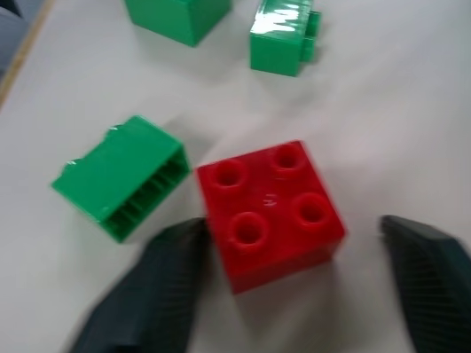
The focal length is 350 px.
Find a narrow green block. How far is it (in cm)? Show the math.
Location: (182, 14)
Endpoints: (129, 16), (223, 16)
Apparent size = 223 - 129 = 94 px
Actual size: about 3.8 cm
Distance from the camera = focal length * actual size / apparent size = 350 * 3.8 / 94 = 14.1 cm
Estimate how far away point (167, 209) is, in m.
0.11
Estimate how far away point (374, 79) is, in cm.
13.7
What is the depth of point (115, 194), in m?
0.09
